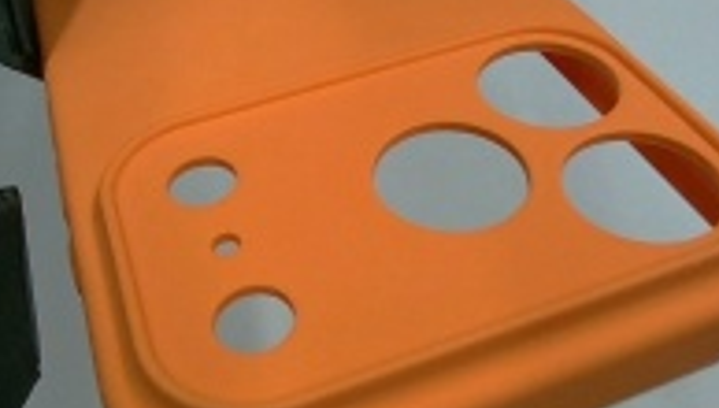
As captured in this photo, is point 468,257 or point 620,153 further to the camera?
point 620,153

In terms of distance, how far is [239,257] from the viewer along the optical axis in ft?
0.223

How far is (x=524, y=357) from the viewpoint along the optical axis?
61 mm

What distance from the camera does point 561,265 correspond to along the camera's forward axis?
6.5cm

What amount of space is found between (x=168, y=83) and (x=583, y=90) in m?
0.046

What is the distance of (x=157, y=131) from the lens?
8.1 centimetres

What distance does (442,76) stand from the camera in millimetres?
86

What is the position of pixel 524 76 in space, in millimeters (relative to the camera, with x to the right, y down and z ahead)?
(63, -49, 308)

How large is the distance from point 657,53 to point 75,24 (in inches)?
11.37

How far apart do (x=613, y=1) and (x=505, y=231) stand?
1.030 feet

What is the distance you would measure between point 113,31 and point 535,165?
0.055 metres

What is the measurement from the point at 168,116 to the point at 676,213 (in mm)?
241

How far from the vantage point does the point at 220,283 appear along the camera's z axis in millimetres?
66

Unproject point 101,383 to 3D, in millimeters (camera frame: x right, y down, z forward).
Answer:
(-20, 14, 62)

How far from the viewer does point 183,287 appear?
66mm

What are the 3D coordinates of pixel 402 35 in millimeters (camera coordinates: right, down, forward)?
(5, -20, 92)

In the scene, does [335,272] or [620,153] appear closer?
[335,272]

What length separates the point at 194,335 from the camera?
62 mm

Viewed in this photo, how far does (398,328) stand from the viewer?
0.202 feet

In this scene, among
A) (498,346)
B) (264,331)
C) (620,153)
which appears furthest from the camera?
(620,153)

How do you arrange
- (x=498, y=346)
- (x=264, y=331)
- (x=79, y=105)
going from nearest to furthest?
(x=498, y=346) → (x=79, y=105) → (x=264, y=331)
